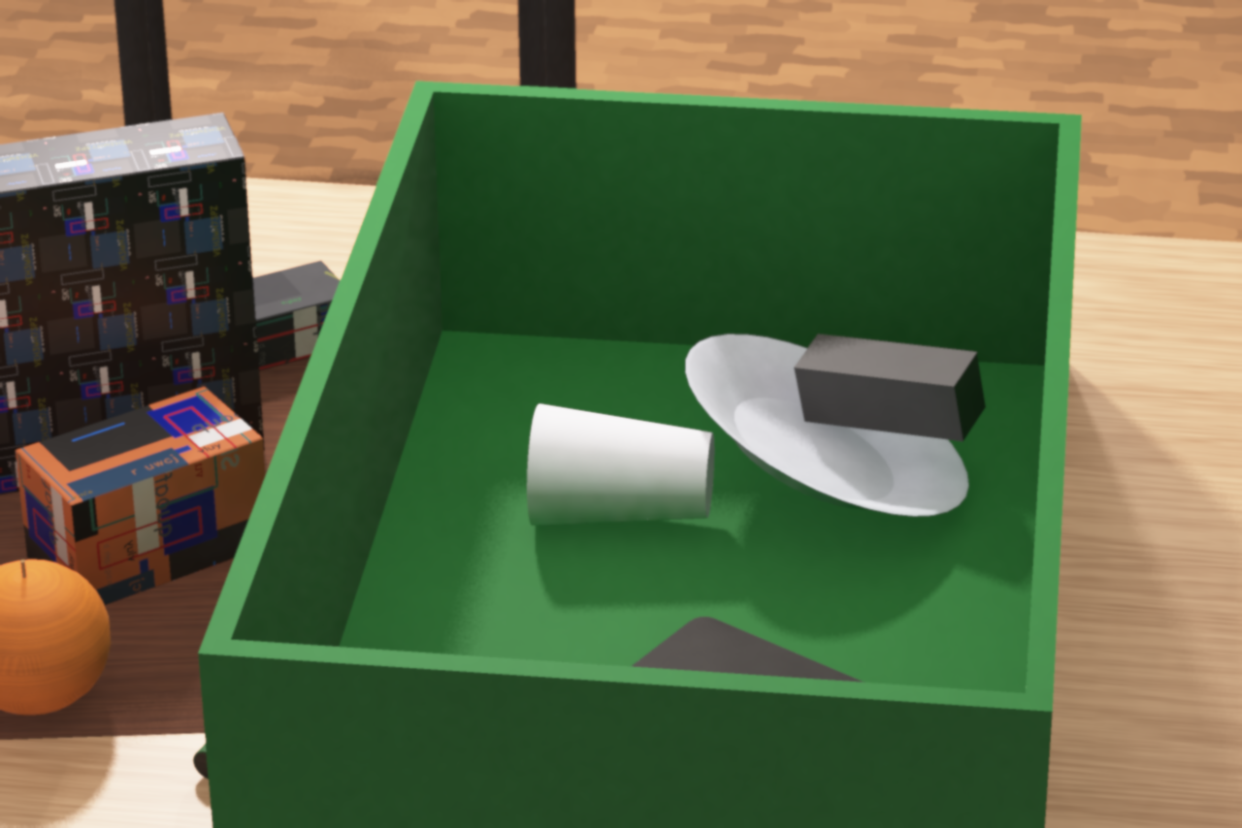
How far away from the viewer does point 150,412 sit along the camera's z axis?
2.146m

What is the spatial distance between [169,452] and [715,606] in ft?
1.038

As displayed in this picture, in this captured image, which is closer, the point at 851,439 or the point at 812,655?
the point at 812,655

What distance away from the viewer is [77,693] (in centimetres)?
200.5

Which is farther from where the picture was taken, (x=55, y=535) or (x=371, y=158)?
(x=371, y=158)

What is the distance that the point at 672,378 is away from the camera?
2310mm

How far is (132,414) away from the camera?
2.145 metres

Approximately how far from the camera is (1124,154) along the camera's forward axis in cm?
387.6

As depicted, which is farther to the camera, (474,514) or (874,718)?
(474,514)

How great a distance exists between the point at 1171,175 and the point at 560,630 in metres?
1.884

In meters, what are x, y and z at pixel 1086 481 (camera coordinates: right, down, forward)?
(0.272, 0.039, 2.214)

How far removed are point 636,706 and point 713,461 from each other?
424 mm

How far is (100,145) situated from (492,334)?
313 mm

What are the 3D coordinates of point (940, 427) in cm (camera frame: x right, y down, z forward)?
(18.4, 0.8, 217.3)

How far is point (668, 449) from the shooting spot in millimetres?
2132

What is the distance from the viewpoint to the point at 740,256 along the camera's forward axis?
2.307 meters

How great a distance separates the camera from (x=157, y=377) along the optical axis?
2.200m
